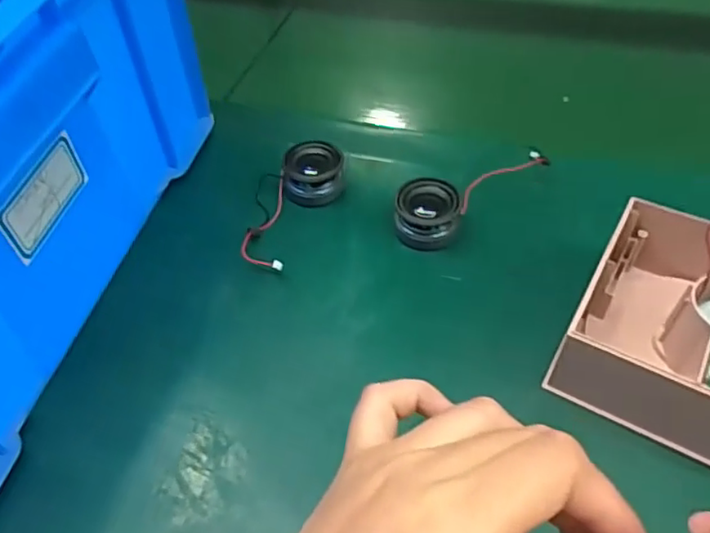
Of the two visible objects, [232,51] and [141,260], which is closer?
[141,260]

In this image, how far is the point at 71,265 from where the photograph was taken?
320 millimetres

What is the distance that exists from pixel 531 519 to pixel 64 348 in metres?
0.268

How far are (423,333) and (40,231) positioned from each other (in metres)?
0.203

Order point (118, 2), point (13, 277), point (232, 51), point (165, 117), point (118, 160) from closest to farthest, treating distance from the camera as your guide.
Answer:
1. point (13, 277)
2. point (118, 2)
3. point (118, 160)
4. point (165, 117)
5. point (232, 51)

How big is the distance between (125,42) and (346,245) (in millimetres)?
171

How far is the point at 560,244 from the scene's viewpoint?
0.371 m

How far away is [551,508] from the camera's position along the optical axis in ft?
0.526

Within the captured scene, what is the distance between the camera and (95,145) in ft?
1.061

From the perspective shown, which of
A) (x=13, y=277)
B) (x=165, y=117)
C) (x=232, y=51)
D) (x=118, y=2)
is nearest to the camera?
(x=13, y=277)

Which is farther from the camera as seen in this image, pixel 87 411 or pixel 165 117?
pixel 165 117

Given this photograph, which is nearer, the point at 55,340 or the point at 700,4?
the point at 55,340

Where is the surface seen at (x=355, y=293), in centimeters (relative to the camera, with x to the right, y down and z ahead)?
(0.0, 1.5, 34.6)

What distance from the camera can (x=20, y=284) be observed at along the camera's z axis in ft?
0.947

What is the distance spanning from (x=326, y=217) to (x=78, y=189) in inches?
5.84

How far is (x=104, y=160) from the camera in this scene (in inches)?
13.12

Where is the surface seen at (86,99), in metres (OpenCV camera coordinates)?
(-0.140, -0.087, 0.307)

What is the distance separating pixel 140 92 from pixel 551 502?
0.311m

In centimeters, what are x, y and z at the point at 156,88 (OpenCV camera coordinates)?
(-12.3, -11.0, 36.9)

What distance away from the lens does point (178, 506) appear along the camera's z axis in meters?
0.286

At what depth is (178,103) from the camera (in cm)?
39.6

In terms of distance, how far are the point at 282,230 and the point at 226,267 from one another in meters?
0.043

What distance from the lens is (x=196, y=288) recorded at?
357mm
